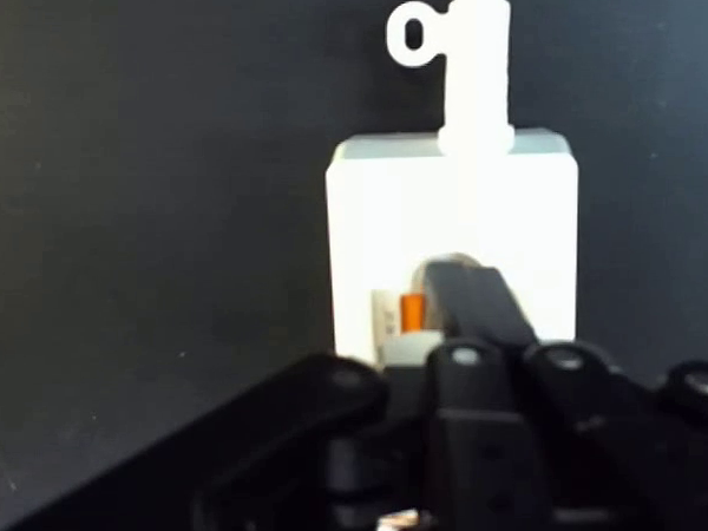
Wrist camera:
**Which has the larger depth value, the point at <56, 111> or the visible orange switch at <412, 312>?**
The point at <56, 111>

